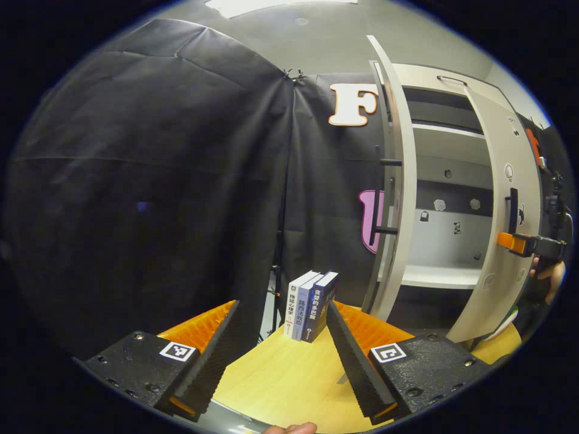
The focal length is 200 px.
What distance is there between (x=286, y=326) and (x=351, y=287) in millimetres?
370

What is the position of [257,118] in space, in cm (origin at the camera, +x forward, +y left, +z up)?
(63.8, 11.8, 42.5)

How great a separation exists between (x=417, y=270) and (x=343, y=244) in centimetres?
36.1

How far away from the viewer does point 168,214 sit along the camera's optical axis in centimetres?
42.9

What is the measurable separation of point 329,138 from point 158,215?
75.4cm

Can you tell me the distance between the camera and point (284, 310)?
85.5 cm

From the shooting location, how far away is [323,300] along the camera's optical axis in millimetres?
498

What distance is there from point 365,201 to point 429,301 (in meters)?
0.536

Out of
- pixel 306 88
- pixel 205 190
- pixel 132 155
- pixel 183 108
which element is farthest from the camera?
pixel 306 88

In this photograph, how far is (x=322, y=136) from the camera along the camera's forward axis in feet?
2.640

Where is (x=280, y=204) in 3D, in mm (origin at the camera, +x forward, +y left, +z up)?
(780, 38, 60)

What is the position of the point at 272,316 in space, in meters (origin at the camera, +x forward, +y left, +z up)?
(0.869, 0.087, -0.579)

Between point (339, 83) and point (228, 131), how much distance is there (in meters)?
0.691

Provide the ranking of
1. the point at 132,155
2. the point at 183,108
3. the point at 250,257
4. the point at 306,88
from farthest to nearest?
the point at 306,88 > the point at 250,257 > the point at 183,108 > the point at 132,155

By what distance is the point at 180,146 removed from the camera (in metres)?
0.415

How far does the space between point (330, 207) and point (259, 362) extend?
2.318 feet

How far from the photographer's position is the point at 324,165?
808 mm

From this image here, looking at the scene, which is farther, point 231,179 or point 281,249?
point 281,249

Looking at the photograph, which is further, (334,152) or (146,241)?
(334,152)

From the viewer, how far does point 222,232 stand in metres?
0.601

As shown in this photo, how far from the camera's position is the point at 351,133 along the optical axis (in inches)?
29.45

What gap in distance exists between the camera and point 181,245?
0.472m

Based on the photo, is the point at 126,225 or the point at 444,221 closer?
the point at 126,225
